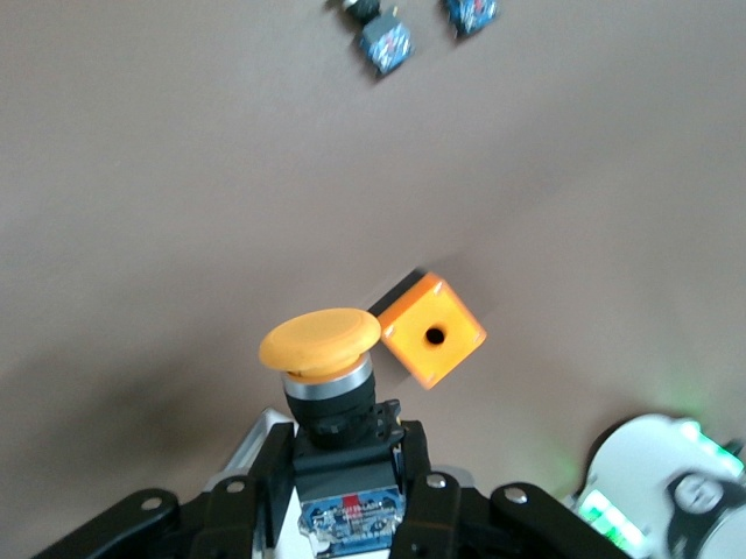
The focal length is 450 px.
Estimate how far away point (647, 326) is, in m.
0.554
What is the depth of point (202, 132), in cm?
38.6
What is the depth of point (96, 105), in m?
0.363
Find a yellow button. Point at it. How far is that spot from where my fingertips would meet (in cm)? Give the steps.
Where the fingertips would meet: at (346, 445), depth ≈ 16.4 cm
Yellow button: at (321, 349), depth ≈ 13.9 cm
Forward = object depth - fingertip depth = 13.9 - 16.4 = -2.5 cm
Right of the fingertips ≈ -0.6 cm
Down from the fingertips ≈ -3.9 cm
Total distance = √(forward² + right² + down²) = √((-2.5)² + (-0.6)² + (-3.9)²) = 4.7 cm
